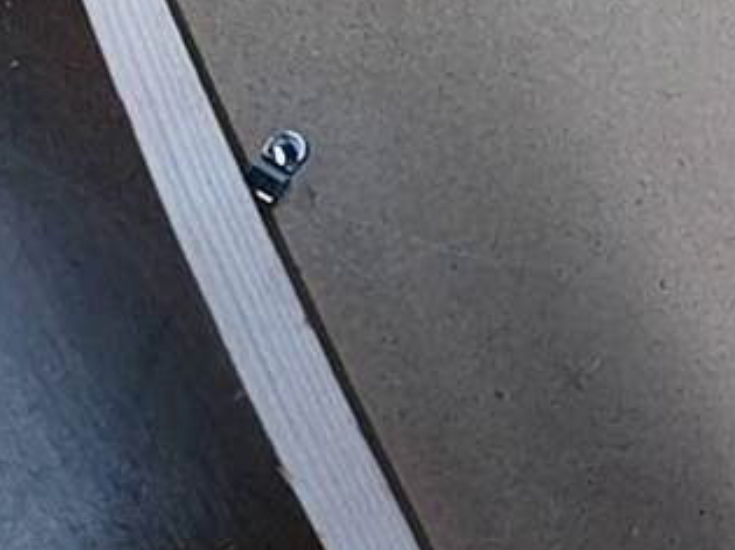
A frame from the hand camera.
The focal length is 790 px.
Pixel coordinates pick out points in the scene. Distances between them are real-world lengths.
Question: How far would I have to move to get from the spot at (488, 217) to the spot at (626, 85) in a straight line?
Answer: Estimated: 5.0 cm.

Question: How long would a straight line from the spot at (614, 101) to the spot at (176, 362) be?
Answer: Looks like 11.2 cm.

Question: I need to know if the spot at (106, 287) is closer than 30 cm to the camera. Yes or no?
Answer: yes

